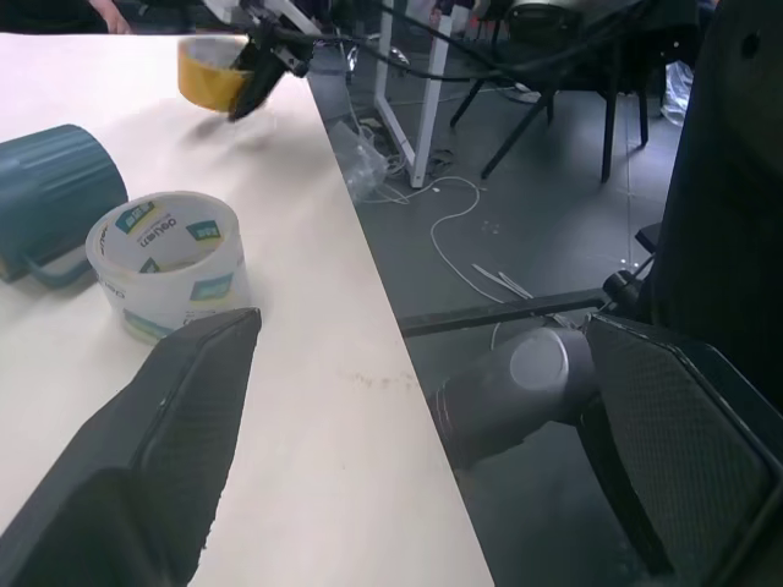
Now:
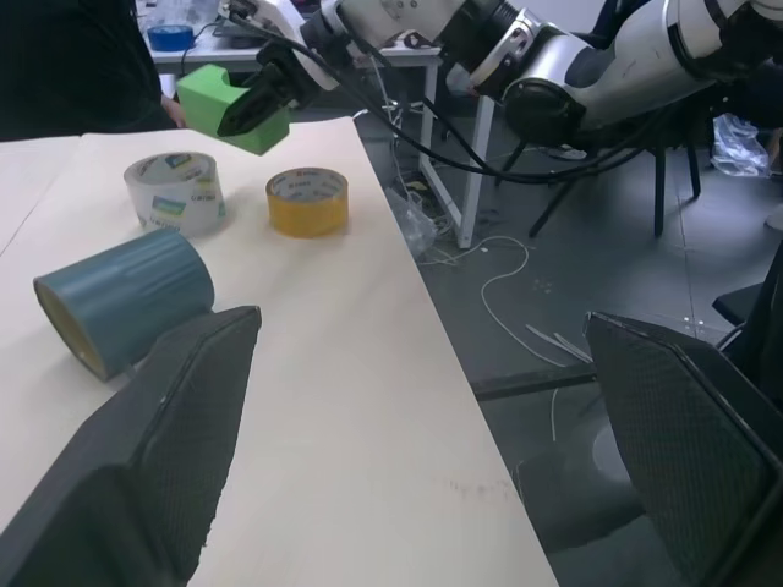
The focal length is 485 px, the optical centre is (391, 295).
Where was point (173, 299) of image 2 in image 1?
[82, 199]
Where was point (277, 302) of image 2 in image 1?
hidden
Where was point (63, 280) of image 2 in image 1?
out of view
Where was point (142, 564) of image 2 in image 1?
on the gripper
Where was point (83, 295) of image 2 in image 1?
out of view
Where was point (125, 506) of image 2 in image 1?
on the gripper
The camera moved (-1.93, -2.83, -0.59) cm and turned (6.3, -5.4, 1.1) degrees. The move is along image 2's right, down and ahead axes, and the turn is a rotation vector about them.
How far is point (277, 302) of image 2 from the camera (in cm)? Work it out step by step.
In image 1: hidden, so can't triangulate
Estimated depth ≈ 43.4 cm
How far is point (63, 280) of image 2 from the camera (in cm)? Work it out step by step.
In image 1: out of view, so can't triangulate
Estimated depth ≈ 32.8 cm
